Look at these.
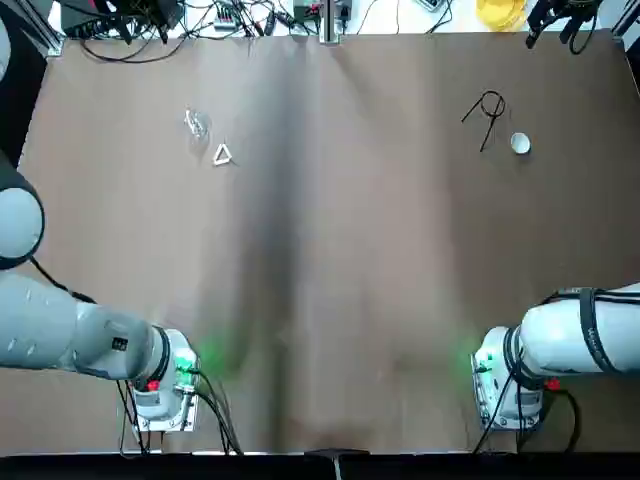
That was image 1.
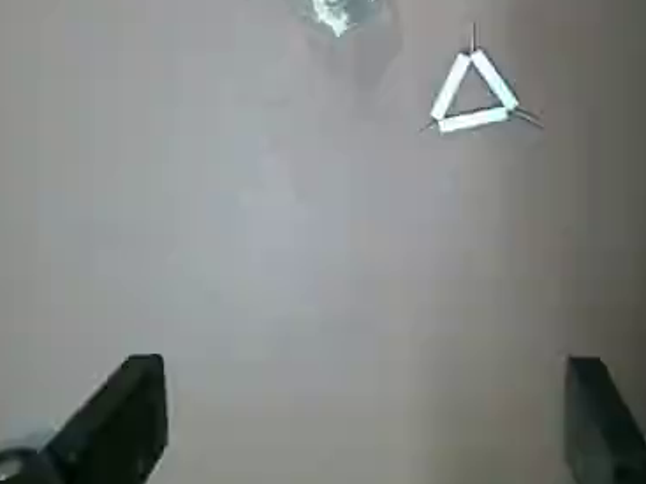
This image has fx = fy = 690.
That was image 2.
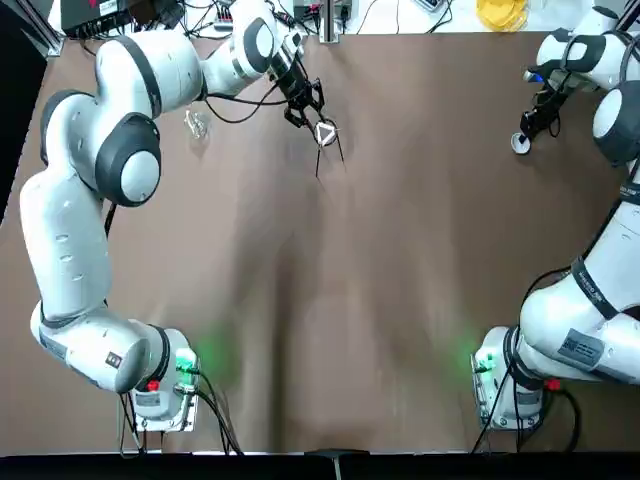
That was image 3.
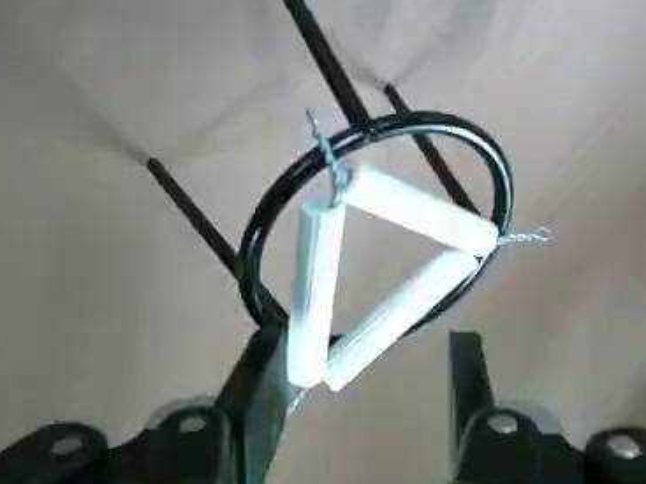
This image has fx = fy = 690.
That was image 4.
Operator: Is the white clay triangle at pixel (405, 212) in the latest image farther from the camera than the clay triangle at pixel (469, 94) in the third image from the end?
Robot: Nope
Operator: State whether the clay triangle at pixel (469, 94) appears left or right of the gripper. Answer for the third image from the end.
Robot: Right
